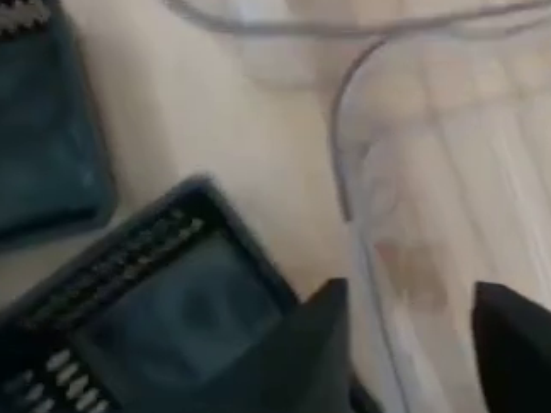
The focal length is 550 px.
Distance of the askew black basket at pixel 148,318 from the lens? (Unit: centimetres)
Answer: 26.0 centimetres
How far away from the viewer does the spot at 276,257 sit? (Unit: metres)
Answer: 0.257 metres
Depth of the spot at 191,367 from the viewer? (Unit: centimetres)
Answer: 25.8 centimetres
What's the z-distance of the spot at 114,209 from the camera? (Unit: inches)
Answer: 10.2 inches
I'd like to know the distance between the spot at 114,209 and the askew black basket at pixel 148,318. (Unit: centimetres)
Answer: 5.1 centimetres
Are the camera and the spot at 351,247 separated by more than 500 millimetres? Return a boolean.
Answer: false
